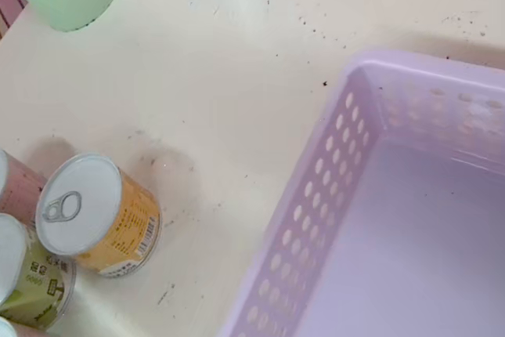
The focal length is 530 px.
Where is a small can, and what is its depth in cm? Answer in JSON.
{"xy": [99, 214], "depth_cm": 38.2}
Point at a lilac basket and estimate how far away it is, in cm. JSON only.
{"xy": [481, 191], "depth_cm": 33.8}
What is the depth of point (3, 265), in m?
0.395
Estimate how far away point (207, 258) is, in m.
0.397
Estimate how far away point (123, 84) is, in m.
0.524
